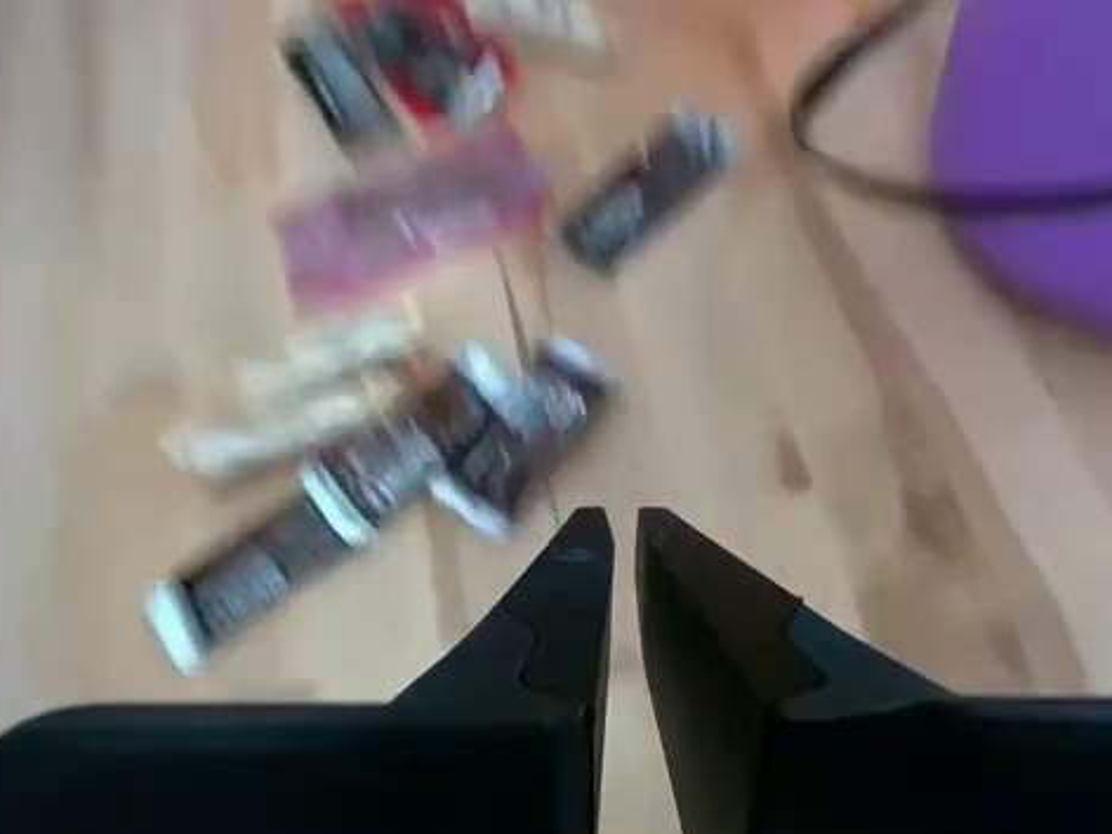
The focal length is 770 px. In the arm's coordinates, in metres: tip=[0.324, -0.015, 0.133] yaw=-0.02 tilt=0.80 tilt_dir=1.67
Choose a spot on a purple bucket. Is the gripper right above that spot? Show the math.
Purple bucket: at (1099, 90)
Where the gripper would land: (656, 673)
Error right in the picture ≈ 0.116 m
Error up in the picture ≈ 0.121 m
Picture right, in the arm's axes = (cos(yaw), sin(yaw)) = (cos(-0.02), sin(-0.02)) = (1.000, -0.020)
Picture up, in the arm's axes = (-sin(yaw), cos(yaw)) = (0.020, 1.000)
Move = error right × picture right + error up × picture up = 0.116 × (1.000, -0.020) + 0.121 × (0.020, 1.000) = (0.118, 0.119) m
New position = tip + move = (0.324, -0.015) + (0.118, 0.119) = (0.442, 0.104) m
Distance to move = √(0.118² + 0.119²) = 0.168 m
Lined up (within 0.02 m)? 0.168 ≥ 0.02, so no
